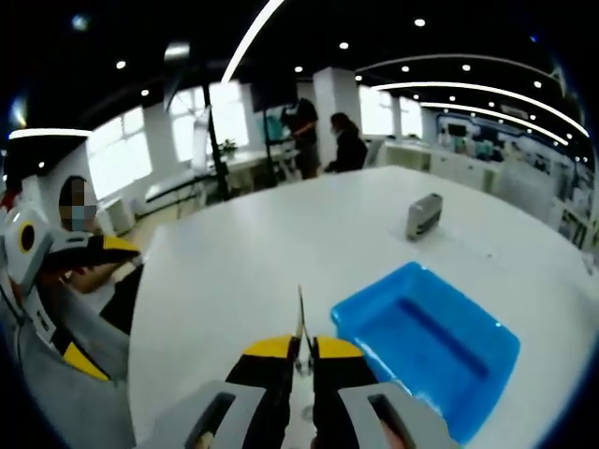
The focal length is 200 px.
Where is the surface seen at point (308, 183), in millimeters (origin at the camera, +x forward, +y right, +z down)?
(724, 22, -205)

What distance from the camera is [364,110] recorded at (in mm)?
4115

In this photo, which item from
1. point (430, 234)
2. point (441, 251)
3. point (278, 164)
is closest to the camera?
point (441, 251)

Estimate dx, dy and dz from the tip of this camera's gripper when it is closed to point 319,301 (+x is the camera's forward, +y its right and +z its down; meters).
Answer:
(0.113, 0.018, 0.018)

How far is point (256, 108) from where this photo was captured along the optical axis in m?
1.532

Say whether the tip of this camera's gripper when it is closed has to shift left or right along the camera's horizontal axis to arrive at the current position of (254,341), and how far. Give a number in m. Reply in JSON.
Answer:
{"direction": "left", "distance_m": 0.057}

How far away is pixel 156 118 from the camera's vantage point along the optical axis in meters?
2.629

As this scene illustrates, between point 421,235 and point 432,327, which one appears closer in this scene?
point 432,327

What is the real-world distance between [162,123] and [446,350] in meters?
4.670

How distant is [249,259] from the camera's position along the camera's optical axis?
331 mm

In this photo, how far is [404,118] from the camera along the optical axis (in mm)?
4414

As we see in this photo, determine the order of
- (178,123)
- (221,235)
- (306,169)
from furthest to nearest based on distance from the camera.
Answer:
(178,123)
(306,169)
(221,235)

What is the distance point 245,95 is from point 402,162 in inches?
132.56

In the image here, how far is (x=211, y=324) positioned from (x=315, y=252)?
20.1 centimetres

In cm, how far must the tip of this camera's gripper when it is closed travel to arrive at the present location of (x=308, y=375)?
7.4

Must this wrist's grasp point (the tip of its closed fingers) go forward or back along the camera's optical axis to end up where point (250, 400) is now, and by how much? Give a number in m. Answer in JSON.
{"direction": "back", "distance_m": 0.081}

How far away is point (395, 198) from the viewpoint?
1.719ft

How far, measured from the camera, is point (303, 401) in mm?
130

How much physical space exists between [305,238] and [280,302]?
158 millimetres

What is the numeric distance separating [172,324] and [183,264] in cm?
15.2

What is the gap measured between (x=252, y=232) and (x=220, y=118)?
4.007 m

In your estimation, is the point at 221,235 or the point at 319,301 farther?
the point at 221,235

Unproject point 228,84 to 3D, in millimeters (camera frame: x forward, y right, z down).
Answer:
(2939, -1514, -3165)

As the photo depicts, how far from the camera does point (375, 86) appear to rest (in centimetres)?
377.5

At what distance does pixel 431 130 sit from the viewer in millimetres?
4553

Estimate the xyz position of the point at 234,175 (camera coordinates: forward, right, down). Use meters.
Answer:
(2.481, -0.925, -0.856)

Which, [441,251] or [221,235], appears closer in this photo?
[441,251]
